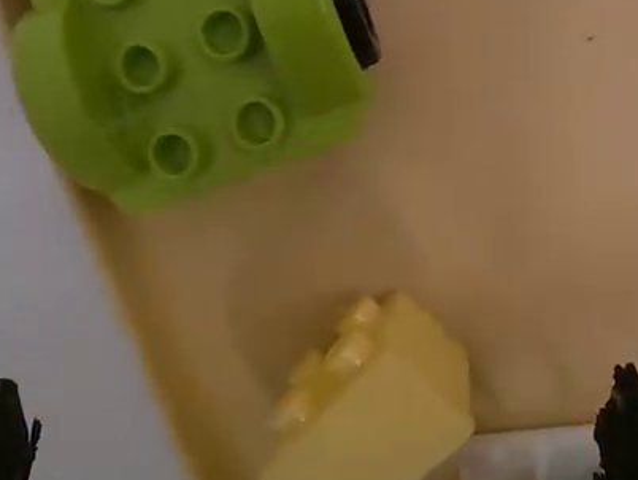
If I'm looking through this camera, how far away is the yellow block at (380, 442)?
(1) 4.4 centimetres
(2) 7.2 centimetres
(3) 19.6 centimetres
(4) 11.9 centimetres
4
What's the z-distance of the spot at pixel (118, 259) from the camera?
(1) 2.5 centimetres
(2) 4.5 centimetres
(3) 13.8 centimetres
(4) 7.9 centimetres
3
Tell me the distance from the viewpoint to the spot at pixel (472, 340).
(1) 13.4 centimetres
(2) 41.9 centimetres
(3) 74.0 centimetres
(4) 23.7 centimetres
1
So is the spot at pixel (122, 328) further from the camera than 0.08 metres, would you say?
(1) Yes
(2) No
1
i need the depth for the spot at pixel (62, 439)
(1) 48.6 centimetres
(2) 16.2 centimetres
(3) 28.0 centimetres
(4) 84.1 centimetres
2
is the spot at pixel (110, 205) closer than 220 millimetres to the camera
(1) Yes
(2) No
1
